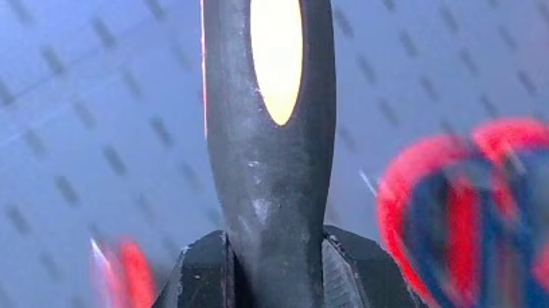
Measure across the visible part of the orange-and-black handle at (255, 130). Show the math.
Real size ≈ 2.4 cm
Endpoints: (206, 132), (334, 128)
Apparent size = sqrt((334 - 206)^2 + (132 - 128)^2) = 128 px
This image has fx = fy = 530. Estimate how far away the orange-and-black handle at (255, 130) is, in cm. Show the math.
Distance from the camera = focal length * real size / apparent size = 530 * 2.4 / 128 = 9.9 cm
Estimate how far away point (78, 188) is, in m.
0.256
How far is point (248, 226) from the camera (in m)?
0.093
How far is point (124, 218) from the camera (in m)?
0.261
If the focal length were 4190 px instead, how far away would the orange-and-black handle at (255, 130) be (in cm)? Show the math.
Distance from the camera = focal length * real size / apparent size = 4190 * 2.4 / 128 = 78.6 cm
